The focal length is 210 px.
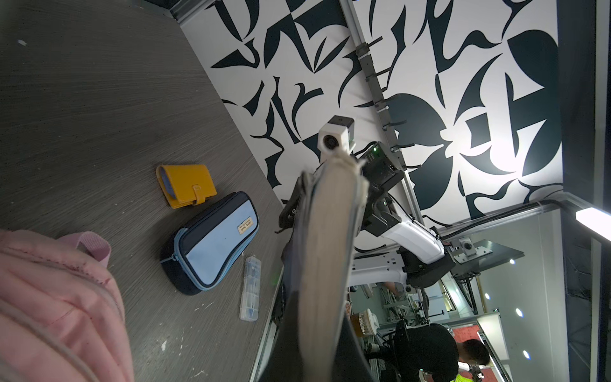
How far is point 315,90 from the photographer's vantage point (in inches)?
27.22

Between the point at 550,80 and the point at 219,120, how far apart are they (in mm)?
959

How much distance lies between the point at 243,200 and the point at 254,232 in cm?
7.7

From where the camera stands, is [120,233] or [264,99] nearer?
[120,233]

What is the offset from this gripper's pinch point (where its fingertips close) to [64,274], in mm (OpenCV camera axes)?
(-224, 27, 99)

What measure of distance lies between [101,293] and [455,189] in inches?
36.06

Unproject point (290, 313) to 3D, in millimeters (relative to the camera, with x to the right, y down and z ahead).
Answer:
(-8, 42, 73)

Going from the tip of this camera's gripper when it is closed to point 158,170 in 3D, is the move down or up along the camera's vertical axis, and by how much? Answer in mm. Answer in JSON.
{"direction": "up", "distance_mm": 71}

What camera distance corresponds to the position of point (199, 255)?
354 mm

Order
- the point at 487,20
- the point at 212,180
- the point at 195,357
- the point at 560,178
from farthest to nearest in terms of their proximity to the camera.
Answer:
the point at 560,178
the point at 487,20
the point at 212,180
the point at 195,357

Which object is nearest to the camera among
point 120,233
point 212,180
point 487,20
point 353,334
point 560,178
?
point 353,334

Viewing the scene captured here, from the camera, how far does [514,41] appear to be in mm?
584

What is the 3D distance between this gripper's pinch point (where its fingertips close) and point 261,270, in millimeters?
504

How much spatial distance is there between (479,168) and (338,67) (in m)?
0.574

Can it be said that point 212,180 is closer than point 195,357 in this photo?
No

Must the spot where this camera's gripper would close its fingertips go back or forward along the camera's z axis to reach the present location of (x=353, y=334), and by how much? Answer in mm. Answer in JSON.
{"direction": "back", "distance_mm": 24}

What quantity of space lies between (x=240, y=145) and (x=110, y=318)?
52.4 cm

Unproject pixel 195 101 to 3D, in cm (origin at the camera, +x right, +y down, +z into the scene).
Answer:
(-30.6, -19.8, 55.3)

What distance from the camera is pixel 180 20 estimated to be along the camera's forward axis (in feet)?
2.077

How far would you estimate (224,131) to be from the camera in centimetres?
62.3

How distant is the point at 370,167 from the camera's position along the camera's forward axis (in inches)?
13.20

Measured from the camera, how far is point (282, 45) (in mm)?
652

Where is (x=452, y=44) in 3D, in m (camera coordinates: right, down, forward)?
(0.394, -0.365, 0.602)

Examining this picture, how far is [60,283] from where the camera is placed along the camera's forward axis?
0.623 feet

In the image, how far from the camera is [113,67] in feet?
1.237

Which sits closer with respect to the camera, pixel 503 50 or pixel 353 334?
pixel 353 334

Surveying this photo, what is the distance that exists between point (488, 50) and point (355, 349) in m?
0.820
